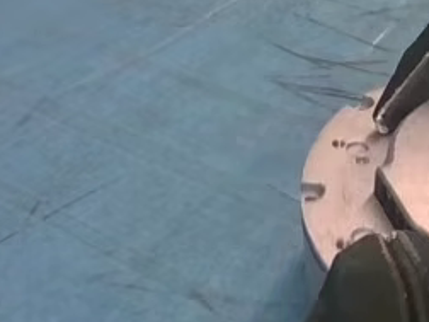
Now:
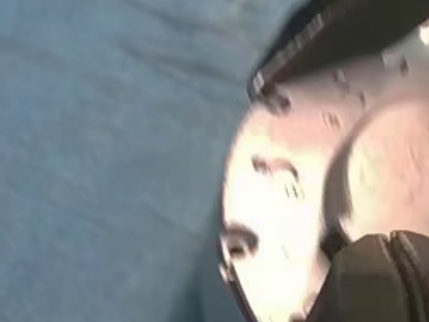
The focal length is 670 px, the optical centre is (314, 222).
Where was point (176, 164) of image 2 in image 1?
[300, 158]
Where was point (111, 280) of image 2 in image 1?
[236, 233]
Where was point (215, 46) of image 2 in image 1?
[347, 77]
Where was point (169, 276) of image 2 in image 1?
[281, 233]
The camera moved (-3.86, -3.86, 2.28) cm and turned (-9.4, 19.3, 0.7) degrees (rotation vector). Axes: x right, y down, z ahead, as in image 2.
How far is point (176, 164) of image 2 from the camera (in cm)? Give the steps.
In image 1: (300, 158)
Lens distortion: small
Corrected for the turn = (300, 158) rotated by (9.4, -19.3, -0.7) degrees = (57, 36)
Shift in y = 36 - 164 = -128 px
Pixels from centre = 36 - 222 = -186 px
Depth = (focal length · move down - pixels from centre · move ahead) / shift = (670 · (-3.86) - (-186) · 2.28) / (-128) = (-2586.2 - (-424.08)) / (-128) = -2162.12 / (-128) = 16.9 cm
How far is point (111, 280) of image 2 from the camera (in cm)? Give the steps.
In image 1: (236, 233)
Lens distortion: small
Corrected for the turn = (236, 233) rotated by (9.4, -19.3, -0.7) degrees = (-15, 119)
Shift in y = 119 - 280 = -161 px
Pixels from centre = 119 - 222 = -103 px
Depth = (focal length · move down - pixels from centre · move ahead) / shift = (670 · (-3.86) - (-103) · 2.28) / (-161) = (-2586.2 - (-234.84)) / (-161) = -2351.36 / (-161) = 14.6 cm
